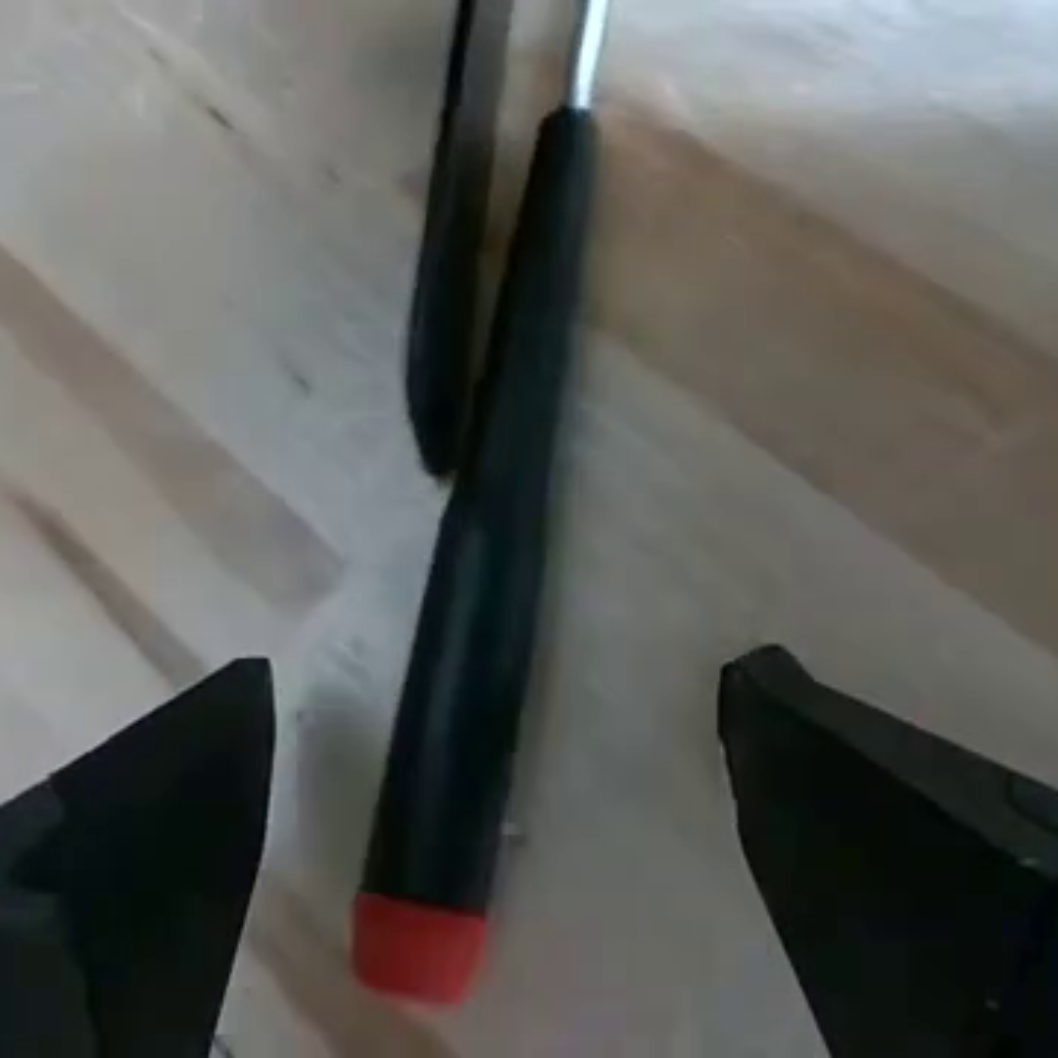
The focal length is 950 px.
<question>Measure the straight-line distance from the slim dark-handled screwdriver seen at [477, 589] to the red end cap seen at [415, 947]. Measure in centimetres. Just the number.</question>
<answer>3.9</answer>
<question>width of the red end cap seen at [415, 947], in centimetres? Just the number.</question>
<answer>1.4</answer>
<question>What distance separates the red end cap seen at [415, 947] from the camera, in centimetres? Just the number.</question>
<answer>10.1</answer>
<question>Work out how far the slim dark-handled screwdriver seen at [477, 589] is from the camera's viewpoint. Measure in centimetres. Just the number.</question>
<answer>11.0</answer>
